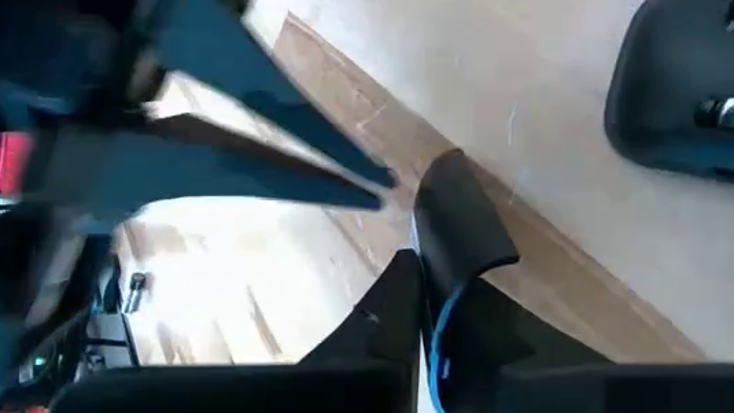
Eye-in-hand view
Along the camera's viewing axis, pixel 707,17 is 3 inches out.
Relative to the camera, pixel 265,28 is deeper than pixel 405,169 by 3 inches.
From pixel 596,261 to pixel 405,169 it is 3 inches.
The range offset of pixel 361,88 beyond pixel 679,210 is 3 inches.
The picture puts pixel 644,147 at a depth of 4 inches.
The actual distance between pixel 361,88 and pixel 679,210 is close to 5 inches.
